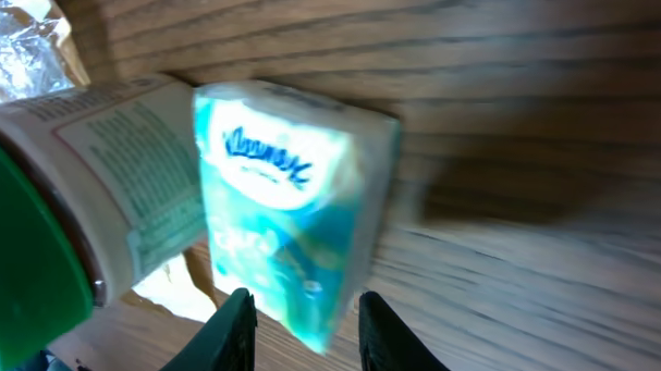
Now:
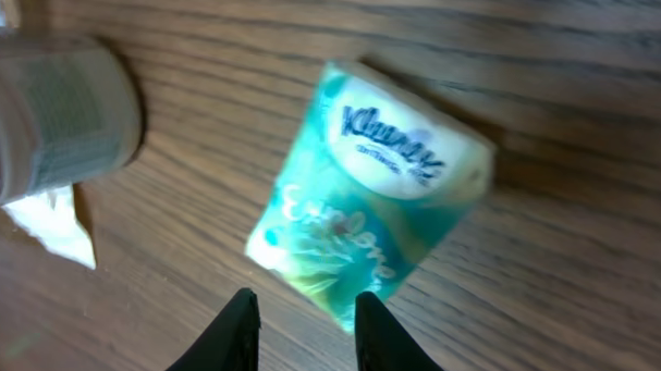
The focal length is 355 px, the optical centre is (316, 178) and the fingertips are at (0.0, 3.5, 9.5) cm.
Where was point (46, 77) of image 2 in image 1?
[121, 133]
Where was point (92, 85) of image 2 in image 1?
[174, 129]
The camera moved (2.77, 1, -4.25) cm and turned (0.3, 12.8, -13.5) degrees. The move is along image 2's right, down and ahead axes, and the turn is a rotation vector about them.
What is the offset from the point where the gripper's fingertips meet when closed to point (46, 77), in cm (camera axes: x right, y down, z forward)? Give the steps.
Same point in image 1: (121, 133)
Lens distortion: small, but the point shifts too little to triangulate reliably
Depth ~ 12.7 cm
Right of the camera ~ -9.8 cm
Down from the camera ~ -3.7 cm
Offset = (right, down, depth) - fingertips = (-9.8, -3.7, 12.7) - (0.0, 3.5, 9.5) = (-9.8, -7.2, 3.2) cm
If I closed now, would that point be between the fingertips? no
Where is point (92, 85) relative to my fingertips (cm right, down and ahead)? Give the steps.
Same point in image 1: (174, 129)
Lens distortion: small
Without the rotation = (174, 129) rotated by (-0.3, -12.8, 13.5) degrees = (90, 79)
Shift in y = 79 - 85 = -6 px, too small to triangulate
Depth ~ 14.1 cm
Right of the camera = (x - centre x) * depth / focal length = (92 - 316) * 14.1 / 355 = -8.9 cm
Down from the camera = (y - centre y) * depth / focal length = (85 - 178) * 14.1 / 355 = -3.7 cm
Offset = (right, down, depth) - fingertips = (-8.9, -3.7, 14.1) - (0.0, 3.5, 9.5) = (-8.9, -7.2, 4.6) cm
If I closed now, would that point be between the fingertips? no
